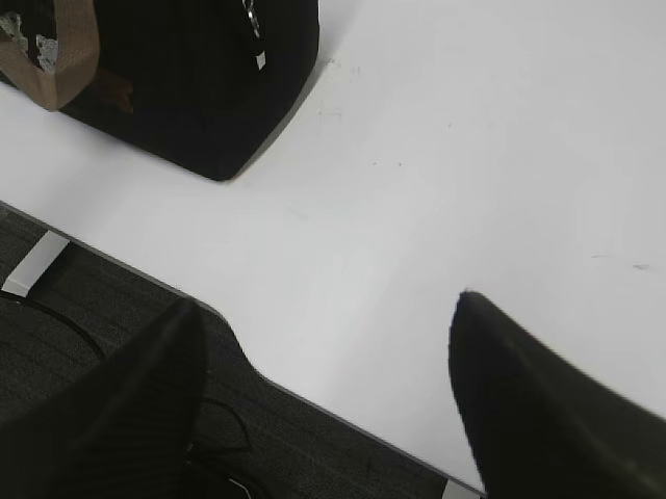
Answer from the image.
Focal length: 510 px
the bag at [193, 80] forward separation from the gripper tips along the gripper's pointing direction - 23.7 cm
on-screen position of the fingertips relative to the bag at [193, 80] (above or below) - below
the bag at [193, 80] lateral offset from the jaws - 8.2 cm to the left
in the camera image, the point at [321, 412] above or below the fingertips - below
